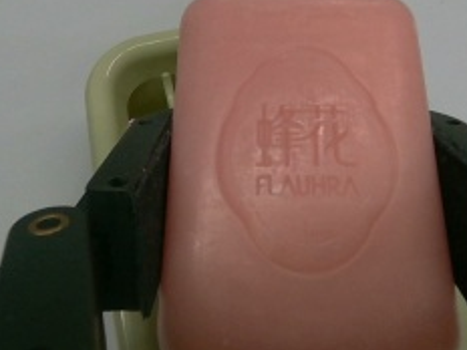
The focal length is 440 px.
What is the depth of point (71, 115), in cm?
16.2
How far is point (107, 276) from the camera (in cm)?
6.9
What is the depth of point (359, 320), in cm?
6.3
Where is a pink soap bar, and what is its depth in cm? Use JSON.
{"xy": [308, 272], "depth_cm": 6.4}
